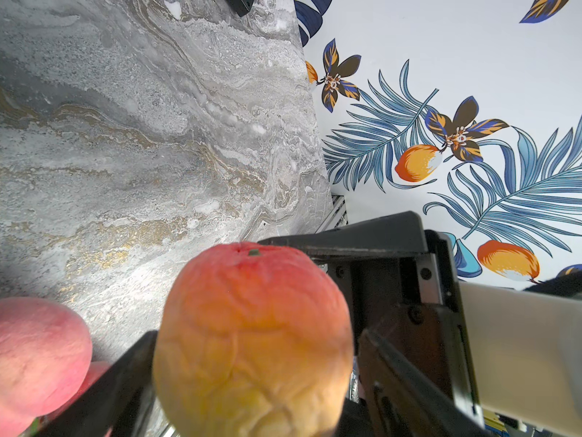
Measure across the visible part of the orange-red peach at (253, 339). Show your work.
Real span: about 5.9 cm
Edge pixels: (156, 339), (353, 339)
Span in pixels = 353 - 156 = 197 px
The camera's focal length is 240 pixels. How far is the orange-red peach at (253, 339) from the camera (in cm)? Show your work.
Distance from the camera = focal length * real span / span in pixels = 240 * 5.9 / 197 = 7.2 cm
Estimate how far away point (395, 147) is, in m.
0.534
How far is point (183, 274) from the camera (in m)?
0.083
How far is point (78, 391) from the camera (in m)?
0.170
